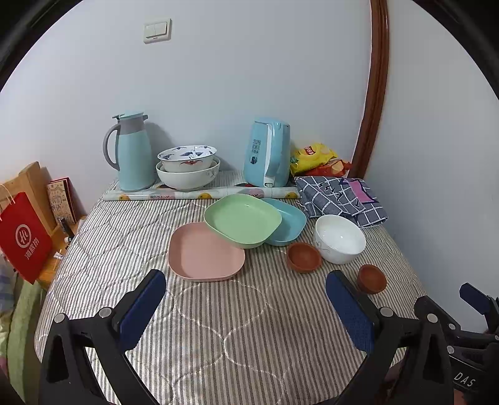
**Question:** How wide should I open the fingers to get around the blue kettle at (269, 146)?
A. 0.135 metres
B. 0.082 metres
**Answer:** A

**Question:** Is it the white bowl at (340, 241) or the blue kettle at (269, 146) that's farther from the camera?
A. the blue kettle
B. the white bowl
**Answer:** A

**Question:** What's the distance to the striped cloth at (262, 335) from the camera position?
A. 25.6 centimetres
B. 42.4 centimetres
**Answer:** A

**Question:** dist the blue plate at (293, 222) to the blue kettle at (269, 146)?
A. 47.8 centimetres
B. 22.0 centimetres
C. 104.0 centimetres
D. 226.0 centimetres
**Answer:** B

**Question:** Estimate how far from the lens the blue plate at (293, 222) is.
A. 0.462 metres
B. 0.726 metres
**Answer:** A

